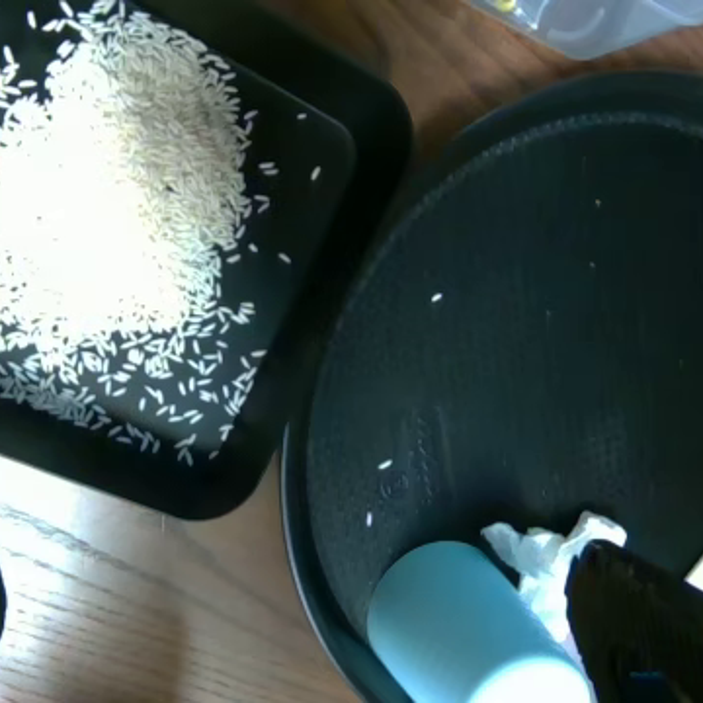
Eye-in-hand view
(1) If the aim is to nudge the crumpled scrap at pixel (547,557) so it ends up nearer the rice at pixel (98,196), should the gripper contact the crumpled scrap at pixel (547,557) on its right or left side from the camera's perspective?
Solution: right
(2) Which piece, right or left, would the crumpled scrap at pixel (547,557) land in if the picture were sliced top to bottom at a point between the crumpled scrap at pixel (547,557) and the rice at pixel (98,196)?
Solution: right
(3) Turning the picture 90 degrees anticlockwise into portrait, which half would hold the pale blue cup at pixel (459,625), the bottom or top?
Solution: top
